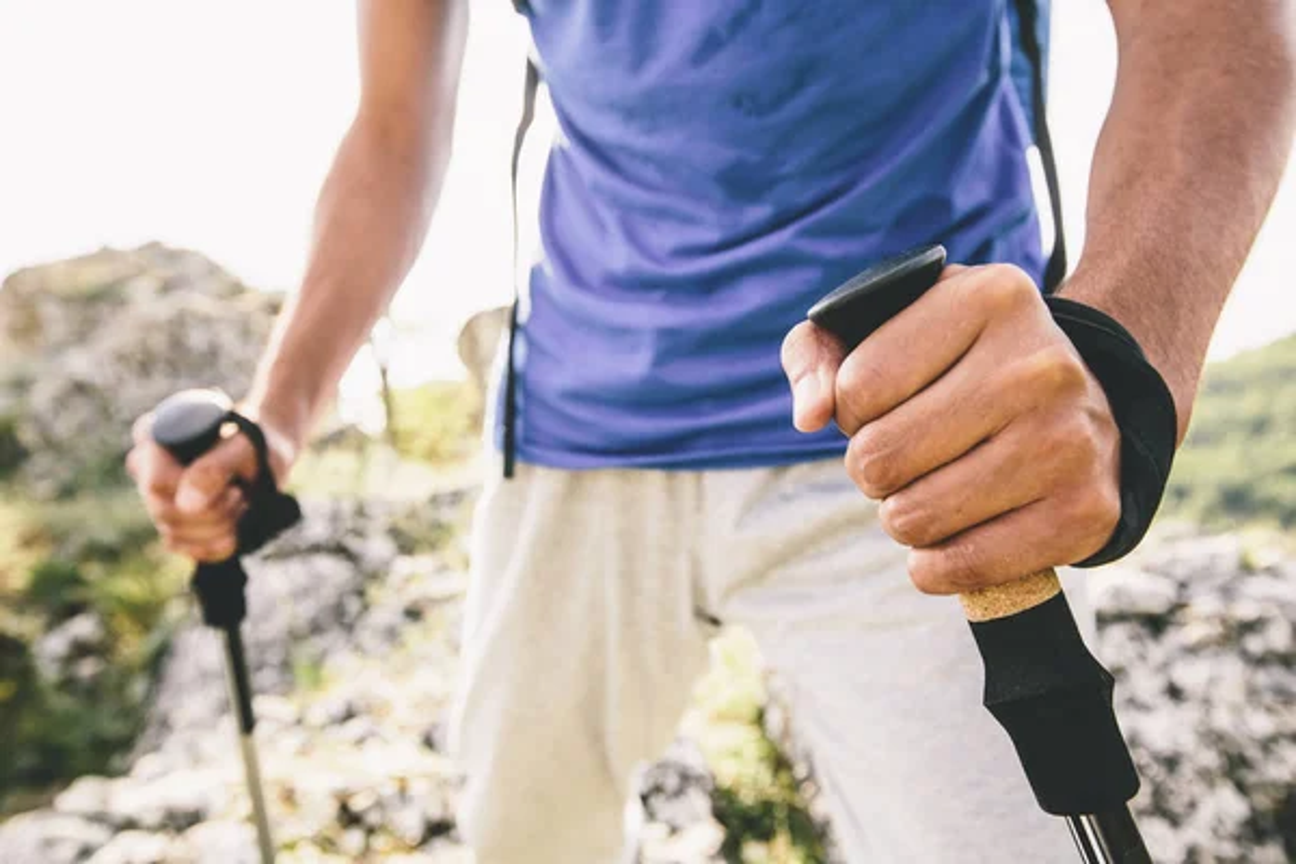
* **the surface at (916, 217) or the cork pole grip located at (1011, 597) in front:** The cork pole grip located at (1011, 597)
* **depth gap the surface at (960, 46) vs the black pole grip located at (1024, 631):** 6.5 inches
* **the surface at (1098, 484) depth (from camera):** 13.6 inches
* **the surface at (873, 605) depth (from camera):** 21.0 inches
